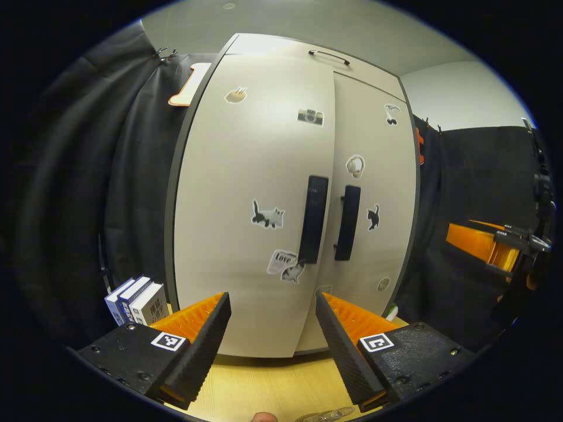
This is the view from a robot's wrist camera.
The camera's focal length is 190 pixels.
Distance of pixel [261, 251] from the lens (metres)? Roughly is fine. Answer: 0.28 metres
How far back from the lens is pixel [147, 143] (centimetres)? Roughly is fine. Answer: 54 centimetres
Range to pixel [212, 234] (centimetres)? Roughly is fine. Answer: 27 centimetres
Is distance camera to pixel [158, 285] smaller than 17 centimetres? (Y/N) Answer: N
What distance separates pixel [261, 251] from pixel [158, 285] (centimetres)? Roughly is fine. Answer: 40 centimetres
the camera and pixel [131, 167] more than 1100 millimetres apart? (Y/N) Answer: N
